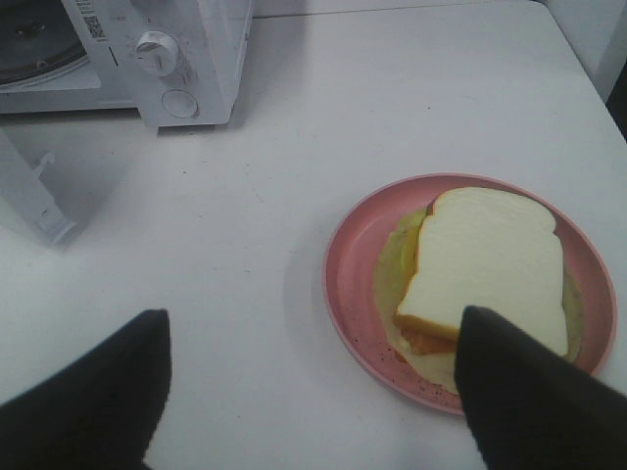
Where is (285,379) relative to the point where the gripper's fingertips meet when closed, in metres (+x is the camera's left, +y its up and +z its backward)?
(0.021, -0.090, -0.243)

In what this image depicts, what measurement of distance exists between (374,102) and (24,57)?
0.40m

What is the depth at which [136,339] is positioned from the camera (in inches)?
3.88

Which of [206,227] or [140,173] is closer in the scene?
[206,227]

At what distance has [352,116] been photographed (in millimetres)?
543

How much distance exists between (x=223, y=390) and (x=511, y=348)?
304 mm

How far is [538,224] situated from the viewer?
14.52 inches

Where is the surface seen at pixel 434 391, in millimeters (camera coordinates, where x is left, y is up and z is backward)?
(-84, -121, -341)

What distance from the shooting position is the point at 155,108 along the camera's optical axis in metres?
0.51

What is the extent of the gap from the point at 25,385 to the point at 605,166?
0.54 metres

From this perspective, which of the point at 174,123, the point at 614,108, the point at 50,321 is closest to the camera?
the point at 50,321

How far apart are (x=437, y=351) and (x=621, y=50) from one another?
1.409ft

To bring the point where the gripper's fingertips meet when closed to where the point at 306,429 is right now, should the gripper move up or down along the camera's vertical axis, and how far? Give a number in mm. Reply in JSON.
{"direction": "down", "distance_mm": 116}

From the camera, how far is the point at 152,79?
1.580 feet

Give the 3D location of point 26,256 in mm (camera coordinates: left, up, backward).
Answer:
(264, -37, -456)

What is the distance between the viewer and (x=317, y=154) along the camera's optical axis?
0.51m

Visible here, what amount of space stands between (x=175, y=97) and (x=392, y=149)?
0.744ft

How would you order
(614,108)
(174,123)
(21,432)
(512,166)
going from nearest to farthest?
(21,432), (512,166), (174,123), (614,108)

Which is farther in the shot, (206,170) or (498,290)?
(206,170)

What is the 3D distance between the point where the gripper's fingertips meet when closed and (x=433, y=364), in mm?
242

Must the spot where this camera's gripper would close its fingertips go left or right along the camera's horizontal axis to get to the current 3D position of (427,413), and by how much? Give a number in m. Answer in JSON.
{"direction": "right", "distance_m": 0.079}

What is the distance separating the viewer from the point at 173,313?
1.328 ft

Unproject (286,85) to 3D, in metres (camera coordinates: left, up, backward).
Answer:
(0.032, 0.156, -0.586)

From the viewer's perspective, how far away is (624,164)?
1.549 ft

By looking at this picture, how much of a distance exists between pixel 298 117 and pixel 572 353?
0.35 m

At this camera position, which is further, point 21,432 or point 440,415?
point 440,415

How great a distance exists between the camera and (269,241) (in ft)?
1.46
